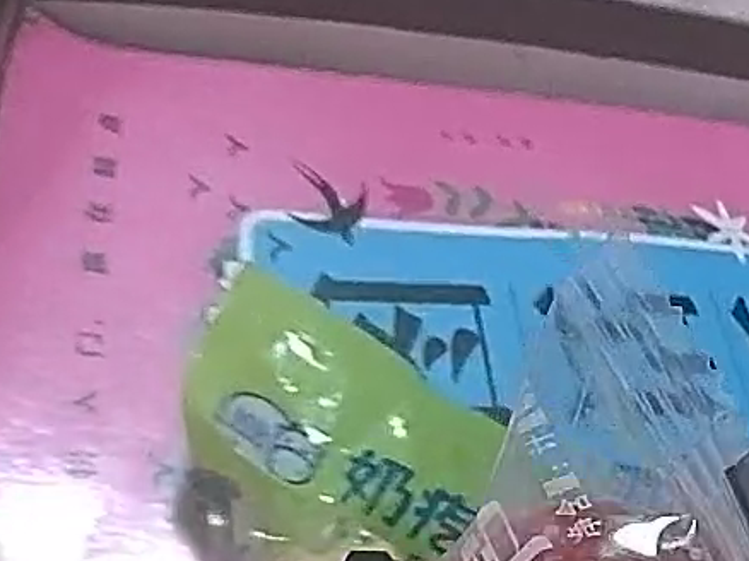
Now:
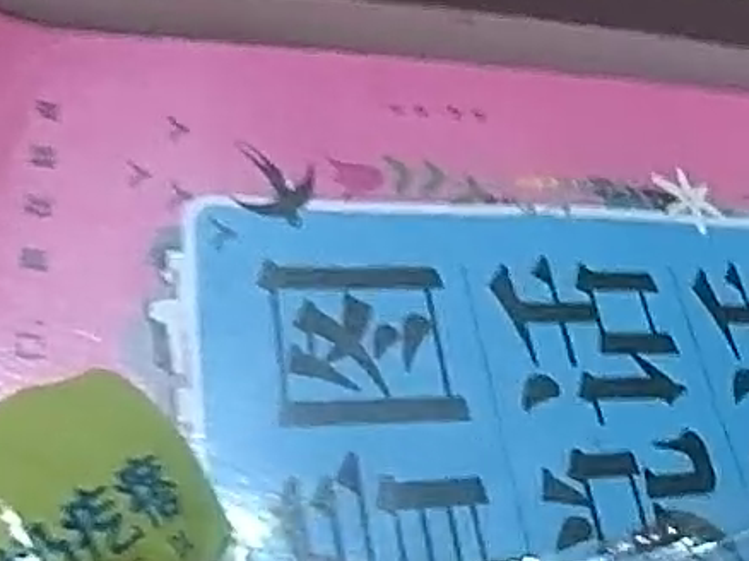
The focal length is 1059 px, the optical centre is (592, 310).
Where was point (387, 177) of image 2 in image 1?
[437, 199]
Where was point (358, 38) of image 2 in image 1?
[411, 67]
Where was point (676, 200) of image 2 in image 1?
[716, 230]
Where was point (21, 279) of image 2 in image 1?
[82, 280]
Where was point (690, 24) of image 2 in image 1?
[730, 63]
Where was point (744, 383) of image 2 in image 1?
out of view
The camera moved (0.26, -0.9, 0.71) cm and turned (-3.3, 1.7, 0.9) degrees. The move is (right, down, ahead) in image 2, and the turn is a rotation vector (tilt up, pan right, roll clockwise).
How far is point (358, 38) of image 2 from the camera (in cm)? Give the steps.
Same point in image 1: (411, 67)
Lens distortion: too large to triangulate
Depth ≈ 24.5 cm
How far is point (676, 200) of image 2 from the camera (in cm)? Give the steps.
Same point in image 1: (716, 230)
Lens distortion: small
Corrected for the turn = (716, 230) rotated by (3.3, -1.7, -0.9) degrees = (683, 167)
Disparity in y = 167 − 200 = -33 px
Pixels from centre = 167 − 310 = -143 px
Depth = (focal length × move down − pixels from centre × move ahead) ÷ disparity = (1059 × (-0.9) − (-143) × 0.71) ÷ (-33) = (-953.1 − (-101.53)) ÷ (-33) = -851.57 ÷ (-33) = 25.8 cm
